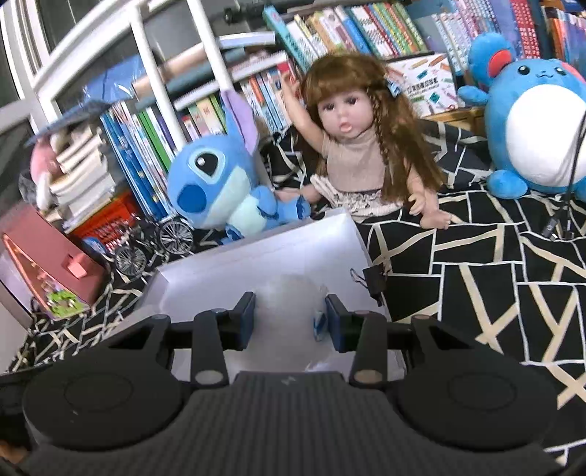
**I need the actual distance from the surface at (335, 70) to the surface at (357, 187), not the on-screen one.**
Close to 154 millimeters.

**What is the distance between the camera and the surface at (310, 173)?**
Its depth is about 430 millimeters.

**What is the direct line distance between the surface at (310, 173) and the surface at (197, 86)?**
Roughly 240 millimeters.

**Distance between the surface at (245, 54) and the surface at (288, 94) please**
Estimated: 127 millimeters.

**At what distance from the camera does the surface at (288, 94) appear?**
Roughly 309 millimeters.

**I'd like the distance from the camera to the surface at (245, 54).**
Depth: 350 millimeters.

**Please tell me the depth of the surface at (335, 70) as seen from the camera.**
About 262 millimeters from the camera.

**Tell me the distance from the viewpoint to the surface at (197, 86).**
385 millimeters.

